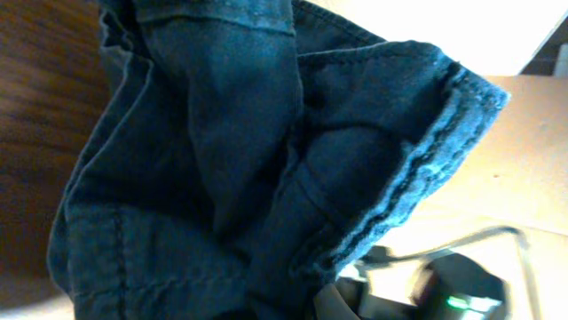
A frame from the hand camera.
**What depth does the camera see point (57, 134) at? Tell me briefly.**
Along the camera's viewing axis, point (57, 134) is 7.4 inches out.

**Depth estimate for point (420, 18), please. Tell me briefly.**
The estimated depth of point (420, 18) from the camera is 22.5 inches.

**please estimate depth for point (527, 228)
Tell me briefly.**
The estimated depth of point (527, 228) from the camera is 31.7 inches.

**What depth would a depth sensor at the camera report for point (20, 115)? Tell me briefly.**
Point (20, 115) has a depth from the camera of 6.7 inches.

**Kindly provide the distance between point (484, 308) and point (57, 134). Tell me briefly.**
The estimated distance from point (57, 134) to point (484, 308) is 13.9 inches.

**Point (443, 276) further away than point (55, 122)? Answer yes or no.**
yes

